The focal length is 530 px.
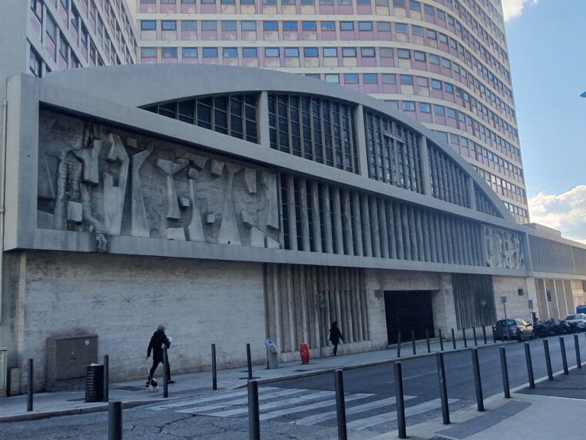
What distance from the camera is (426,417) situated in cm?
883

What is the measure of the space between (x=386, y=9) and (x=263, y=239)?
34044 mm

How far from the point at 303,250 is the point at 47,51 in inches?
503

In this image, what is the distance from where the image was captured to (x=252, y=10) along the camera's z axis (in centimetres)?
4579

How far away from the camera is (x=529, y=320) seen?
158 ft

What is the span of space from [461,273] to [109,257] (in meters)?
27.6

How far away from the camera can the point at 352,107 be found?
96.7 feet

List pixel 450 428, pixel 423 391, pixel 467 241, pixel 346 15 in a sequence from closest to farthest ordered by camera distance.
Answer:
pixel 450 428 → pixel 423 391 → pixel 467 241 → pixel 346 15

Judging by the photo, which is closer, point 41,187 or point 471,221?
point 41,187

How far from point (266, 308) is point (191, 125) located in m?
7.79

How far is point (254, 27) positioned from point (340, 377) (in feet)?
143

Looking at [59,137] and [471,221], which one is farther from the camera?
[471,221]

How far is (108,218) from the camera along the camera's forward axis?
15.6 metres

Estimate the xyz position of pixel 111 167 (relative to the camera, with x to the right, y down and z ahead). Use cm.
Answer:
(-560, -161, 1619)

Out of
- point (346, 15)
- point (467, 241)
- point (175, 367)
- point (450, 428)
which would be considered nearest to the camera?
point (450, 428)

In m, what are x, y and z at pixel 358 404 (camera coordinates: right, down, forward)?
(1.26, 3.57, 10.24)

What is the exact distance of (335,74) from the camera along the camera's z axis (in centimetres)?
4537

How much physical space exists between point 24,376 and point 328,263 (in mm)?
13999

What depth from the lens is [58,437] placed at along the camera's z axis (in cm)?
792

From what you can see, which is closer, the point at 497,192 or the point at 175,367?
the point at 175,367

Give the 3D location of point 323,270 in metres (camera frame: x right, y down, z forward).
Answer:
(1.40, 2.33, 24.60)

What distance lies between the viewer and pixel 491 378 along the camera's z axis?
44.5 ft

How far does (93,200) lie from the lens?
15395 millimetres
